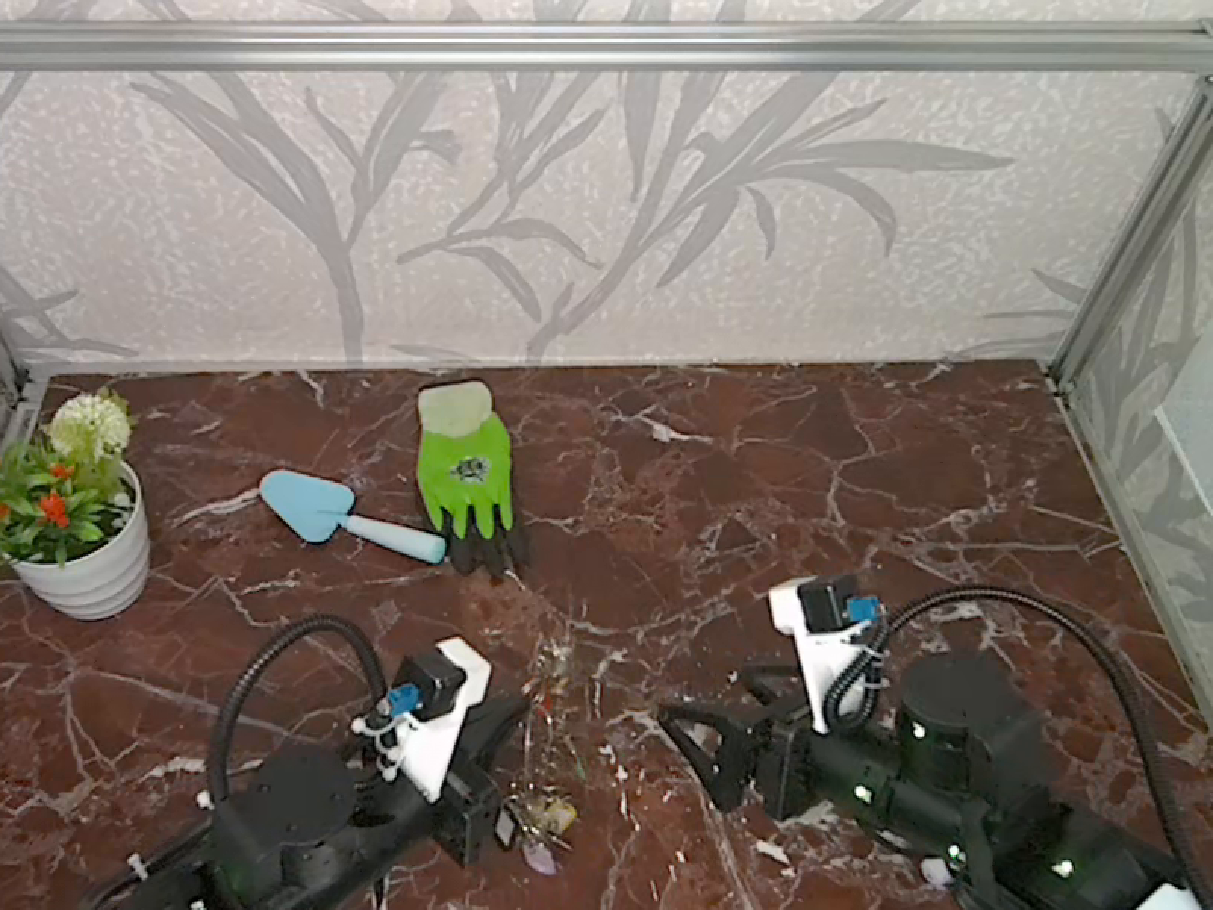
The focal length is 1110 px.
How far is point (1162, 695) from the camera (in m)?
0.981
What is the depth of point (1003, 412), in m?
1.203
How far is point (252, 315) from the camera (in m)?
1.217
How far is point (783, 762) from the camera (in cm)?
66.7
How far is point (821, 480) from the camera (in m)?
1.139
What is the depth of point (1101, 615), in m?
1.036
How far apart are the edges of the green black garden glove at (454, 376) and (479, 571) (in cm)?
23.4
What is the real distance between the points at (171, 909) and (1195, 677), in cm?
94.7
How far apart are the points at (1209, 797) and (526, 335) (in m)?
0.768
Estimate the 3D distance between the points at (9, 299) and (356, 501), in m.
0.443
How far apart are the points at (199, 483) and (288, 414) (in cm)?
12.3
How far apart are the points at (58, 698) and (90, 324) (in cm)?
44.2
